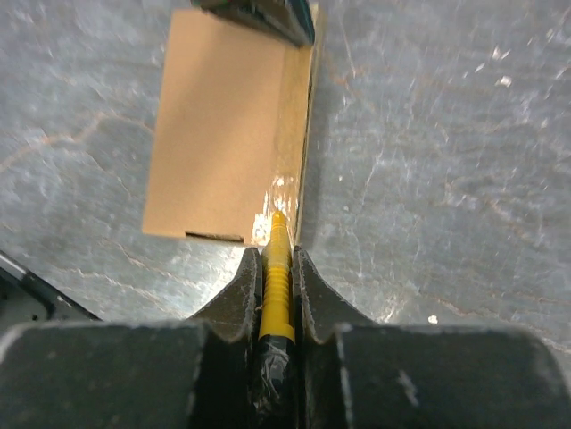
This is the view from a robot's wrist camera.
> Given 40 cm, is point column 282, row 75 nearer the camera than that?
Yes.
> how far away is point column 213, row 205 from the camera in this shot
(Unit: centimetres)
28.2 cm, roughly.
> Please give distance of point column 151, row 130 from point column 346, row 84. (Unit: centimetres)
Approximately 18.9 cm.
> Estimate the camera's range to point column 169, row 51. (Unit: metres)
0.304 m, roughly.
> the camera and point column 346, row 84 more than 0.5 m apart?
No.
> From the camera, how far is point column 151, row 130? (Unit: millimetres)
It's 335 mm away.
